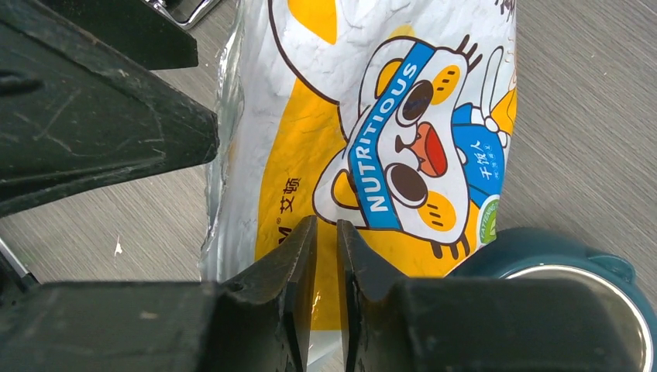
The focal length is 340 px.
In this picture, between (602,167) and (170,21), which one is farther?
(602,167)

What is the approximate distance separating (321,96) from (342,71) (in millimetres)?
12

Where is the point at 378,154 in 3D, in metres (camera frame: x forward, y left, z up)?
(0.169, -0.024, 0.016)

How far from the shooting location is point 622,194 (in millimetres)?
316

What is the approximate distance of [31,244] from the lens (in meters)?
0.391

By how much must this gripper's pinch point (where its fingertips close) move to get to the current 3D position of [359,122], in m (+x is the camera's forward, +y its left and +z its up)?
(0.008, -0.017, 0.047)

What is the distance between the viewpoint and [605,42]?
323 mm

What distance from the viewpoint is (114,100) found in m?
0.068

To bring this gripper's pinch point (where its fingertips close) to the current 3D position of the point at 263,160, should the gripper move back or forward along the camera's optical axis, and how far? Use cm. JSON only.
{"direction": "back", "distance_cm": 2.5}

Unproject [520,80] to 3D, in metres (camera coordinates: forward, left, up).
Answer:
(0.332, -0.189, 0.106)

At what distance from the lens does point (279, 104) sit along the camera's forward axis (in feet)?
0.392

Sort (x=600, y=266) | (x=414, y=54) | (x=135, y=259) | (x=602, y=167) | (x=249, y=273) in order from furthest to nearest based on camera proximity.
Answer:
(x=135, y=259) → (x=602, y=167) → (x=600, y=266) → (x=414, y=54) → (x=249, y=273)

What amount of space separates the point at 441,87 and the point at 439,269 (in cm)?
9.7

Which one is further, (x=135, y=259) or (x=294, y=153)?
(x=135, y=259)

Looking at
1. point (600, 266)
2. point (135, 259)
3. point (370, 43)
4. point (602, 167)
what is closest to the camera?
point (370, 43)

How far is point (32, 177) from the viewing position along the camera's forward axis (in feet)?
0.224

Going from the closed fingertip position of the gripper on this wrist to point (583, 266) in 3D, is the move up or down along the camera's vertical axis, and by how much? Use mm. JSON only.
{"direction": "down", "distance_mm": 44}

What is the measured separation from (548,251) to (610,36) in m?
0.228

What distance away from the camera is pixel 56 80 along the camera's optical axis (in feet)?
0.205

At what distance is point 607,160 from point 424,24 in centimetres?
28.7

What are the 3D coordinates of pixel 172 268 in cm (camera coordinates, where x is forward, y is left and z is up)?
(36.8, 17.5, -9.0)

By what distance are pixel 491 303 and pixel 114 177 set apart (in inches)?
3.06

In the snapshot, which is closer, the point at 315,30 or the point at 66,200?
the point at 315,30

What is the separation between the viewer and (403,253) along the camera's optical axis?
17.5 centimetres

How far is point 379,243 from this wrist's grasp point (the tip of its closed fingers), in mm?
36

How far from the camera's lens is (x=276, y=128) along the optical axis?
0.123 m
